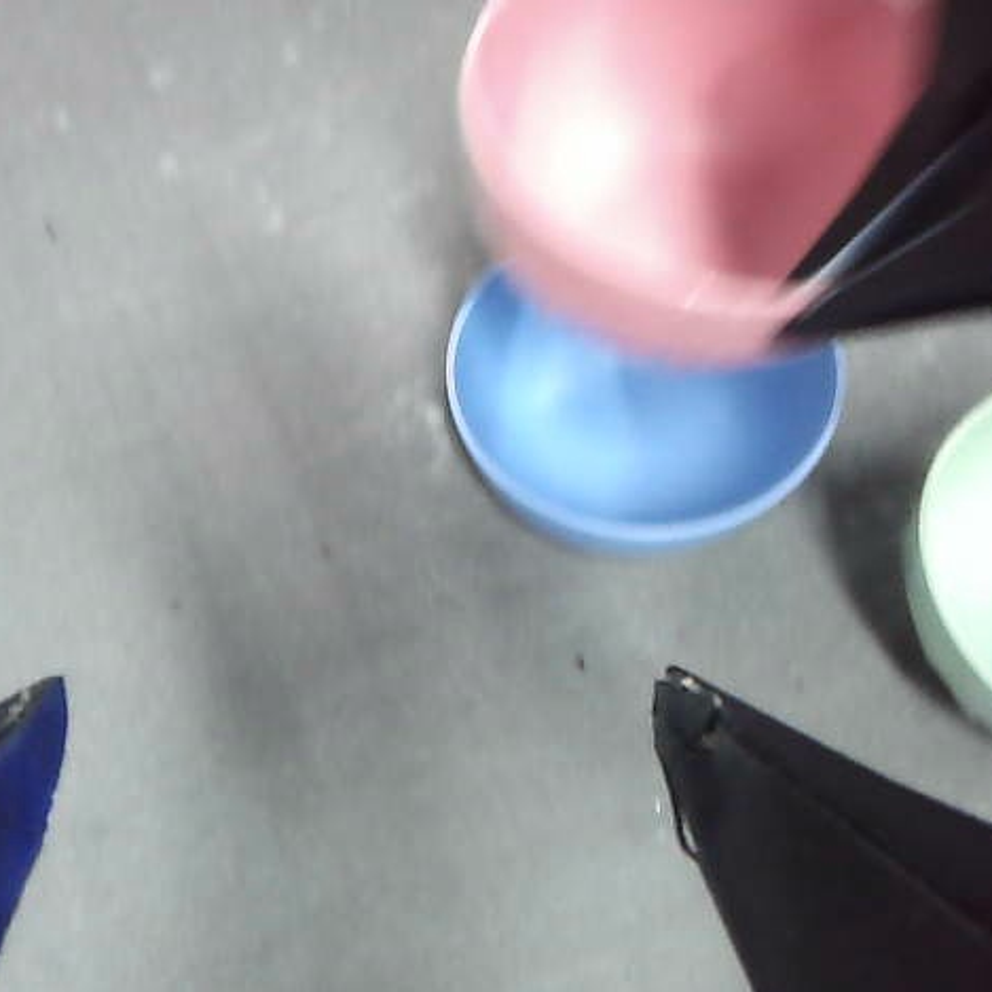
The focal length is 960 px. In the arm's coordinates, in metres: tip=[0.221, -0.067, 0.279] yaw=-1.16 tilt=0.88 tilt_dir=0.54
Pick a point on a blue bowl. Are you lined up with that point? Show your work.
Blue bowl: at (622, 453)
Where the gripper would land if lowered vertically: (478, 926)
Gap right in the picture ≈ 0.078 m
Gap up in the picture ≈ 0.193 m
Picture right, in the arm's axes = (cos(yaw), sin(yaw)) = (cos(-1.16), sin(-1.16)) = (0.399, -0.917)
Picture up, in the arm's axes = (-sin(yaw), cos(yaw)) = (0.917, 0.399)
Move = gap right × picture right + gap up × picture up = 0.078 × (0.399, -0.917) + 0.193 × (0.917, 0.399) = (0.208, 0.005) m
Goal = tip + move = (0.221, -0.067) + (0.208, 0.005) = (0.429, -0.062) m
Distance to move = √(0.208² + 0.005²) = 0.208 m
Lined up (within 0.02 m)? 0.208 ≥ 0.02, so no
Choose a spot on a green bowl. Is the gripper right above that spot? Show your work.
Green bowl: at (965, 538)
Where the gripper would land if lowered vertically: (478, 926)
Gap right in the picture ≈ 0.204 m
Gap up in the picture ≈ 0.139 m
Picture right, in the arm's axes = (cos(yaw), sin(yaw)) = (cos(-1.16), sin(-1.16)) = (0.399, -0.917)
Picture up, in the arm's axes = (-sin(yaw), cos(yaw)) = (0.917, 0.399)
Move = gap right × picture right + gap up × picture up = 0.204 × (0.399, -0.917) + 0.139 × (0.917, 0.399) = (0.209, -0.132) m
Goal = tip + move = (0.221, -0.067) + (0.209, -0.132) = (0.430, -0.199) m
Distance to move = √(0.209² + (-0.132)²) = 0.247 m
Lined up (within 0.02 m)? 0.247 ≥ 0.02, so no
